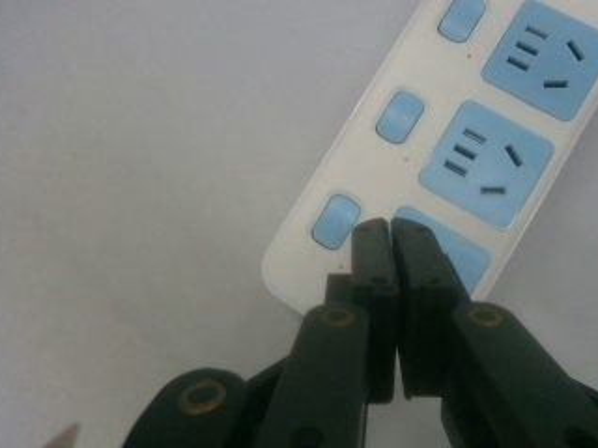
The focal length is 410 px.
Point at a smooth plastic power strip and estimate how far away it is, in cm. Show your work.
Pixel: (447, 154)
Opposite edges: (367, 91), (544, 195)
Size in the image = √((544 − 367)² + (195 − 91)²) = 205 px
True size ≈ 6.9 cm
Distance from the camera = focal length × true size ÷ size in the image = 410 × 6.9 ÷ 205 = 13.8 cm
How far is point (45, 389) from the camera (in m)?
0.170
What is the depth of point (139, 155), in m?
0.179
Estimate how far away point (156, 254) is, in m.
0.173
